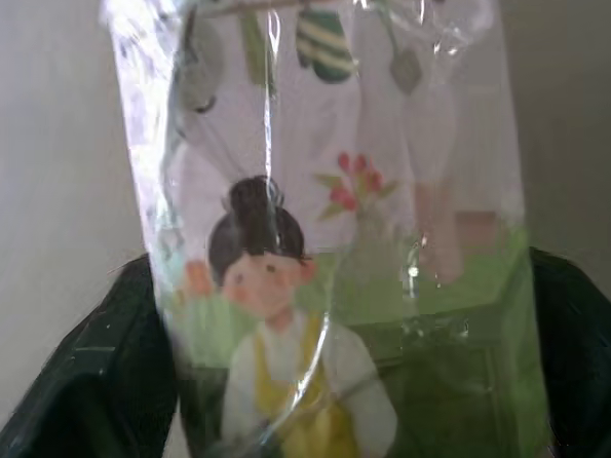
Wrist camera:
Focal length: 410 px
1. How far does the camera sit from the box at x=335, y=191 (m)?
0.058 m
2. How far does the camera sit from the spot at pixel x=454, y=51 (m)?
0.061 m
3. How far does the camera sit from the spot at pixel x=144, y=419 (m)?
0.067 m
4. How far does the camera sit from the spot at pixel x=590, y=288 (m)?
0.070 m
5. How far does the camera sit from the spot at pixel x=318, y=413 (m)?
0.059 m
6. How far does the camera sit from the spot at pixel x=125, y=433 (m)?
0.063 m
